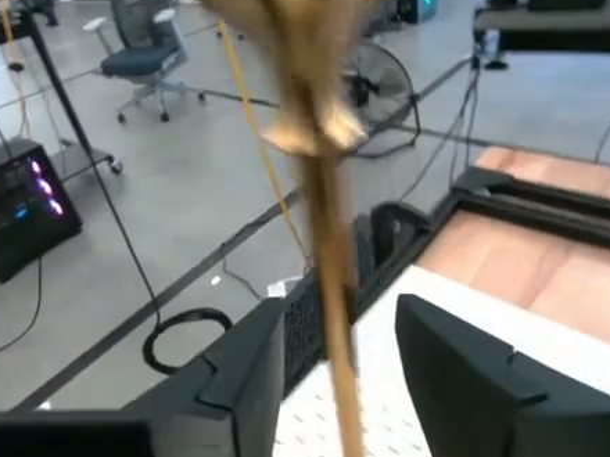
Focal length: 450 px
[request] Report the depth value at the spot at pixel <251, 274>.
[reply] 1.833 m
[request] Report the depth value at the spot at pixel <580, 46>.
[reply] 0.722 m
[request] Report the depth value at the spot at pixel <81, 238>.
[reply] 2.209 m
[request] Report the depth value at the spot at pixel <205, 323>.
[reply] 1.613 m
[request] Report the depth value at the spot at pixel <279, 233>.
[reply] 2.033 m
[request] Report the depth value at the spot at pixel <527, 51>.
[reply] 0.775 m
